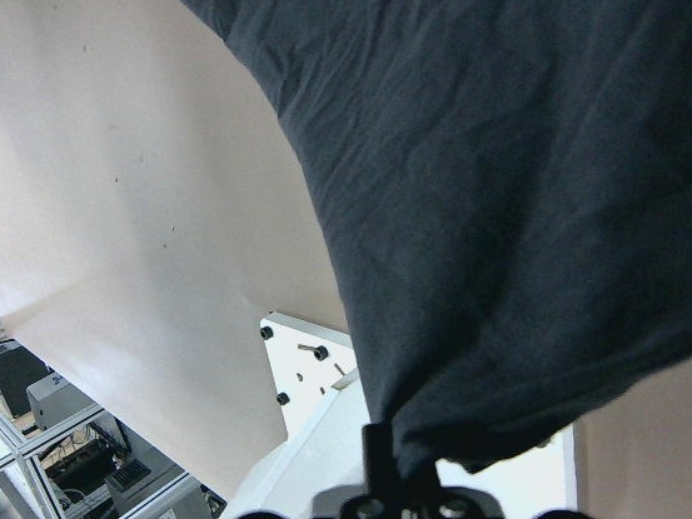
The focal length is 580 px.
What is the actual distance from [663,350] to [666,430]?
9.2cm

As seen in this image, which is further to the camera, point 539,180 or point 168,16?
point 168,16

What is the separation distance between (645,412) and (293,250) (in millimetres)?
222

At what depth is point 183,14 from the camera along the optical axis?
36.8 centimetres

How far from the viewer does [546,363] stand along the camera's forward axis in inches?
6.54

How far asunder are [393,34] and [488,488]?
0.24 m

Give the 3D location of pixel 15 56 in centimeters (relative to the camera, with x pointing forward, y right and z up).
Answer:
(58.5, -33.6, 20.6)

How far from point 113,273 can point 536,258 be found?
1.776ft

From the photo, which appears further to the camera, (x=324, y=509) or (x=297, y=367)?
(x=297, y=367)

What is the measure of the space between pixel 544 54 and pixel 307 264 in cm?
22.6

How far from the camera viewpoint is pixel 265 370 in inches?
18.49

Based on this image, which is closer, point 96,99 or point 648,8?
point 648,8

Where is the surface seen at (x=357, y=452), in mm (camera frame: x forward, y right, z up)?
(251, 5, -83)

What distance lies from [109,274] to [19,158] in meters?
0.20

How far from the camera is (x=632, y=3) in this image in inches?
6.23

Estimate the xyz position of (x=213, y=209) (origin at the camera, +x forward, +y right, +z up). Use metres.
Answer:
(0.430, -0.098, 0.037)

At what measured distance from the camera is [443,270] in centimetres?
17.7

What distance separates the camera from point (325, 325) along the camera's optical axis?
386 mm

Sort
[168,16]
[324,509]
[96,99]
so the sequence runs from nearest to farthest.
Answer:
[324,509], [168,16], [96,99]

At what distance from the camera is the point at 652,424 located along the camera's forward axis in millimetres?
243

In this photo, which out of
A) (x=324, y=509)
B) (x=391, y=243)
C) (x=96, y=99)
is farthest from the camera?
(x=96, y=99)

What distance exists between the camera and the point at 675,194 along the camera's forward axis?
16.2 cm

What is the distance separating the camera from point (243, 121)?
36.4 cm
